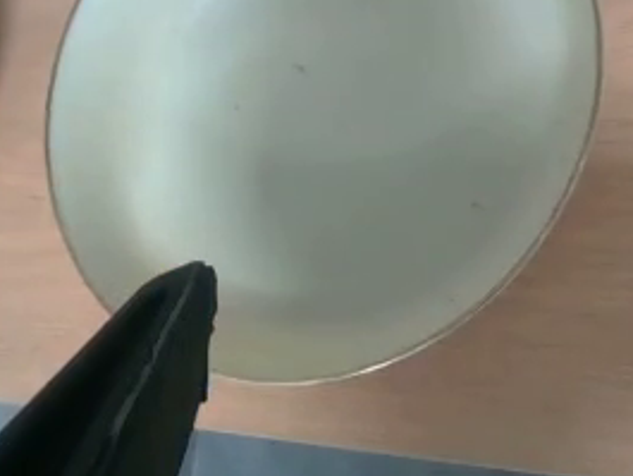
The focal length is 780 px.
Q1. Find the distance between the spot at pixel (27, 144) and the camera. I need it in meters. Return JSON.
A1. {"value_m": 0.256}

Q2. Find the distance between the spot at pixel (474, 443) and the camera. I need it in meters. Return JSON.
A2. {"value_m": 0.181}

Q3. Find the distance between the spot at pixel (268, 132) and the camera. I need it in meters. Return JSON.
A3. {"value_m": 0.222}

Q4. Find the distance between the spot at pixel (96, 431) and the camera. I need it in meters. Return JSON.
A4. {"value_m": 0.086}

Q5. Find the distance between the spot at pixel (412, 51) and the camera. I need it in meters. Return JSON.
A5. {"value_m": 0.208}

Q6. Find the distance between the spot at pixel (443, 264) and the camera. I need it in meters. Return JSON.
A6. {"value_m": 0.190}

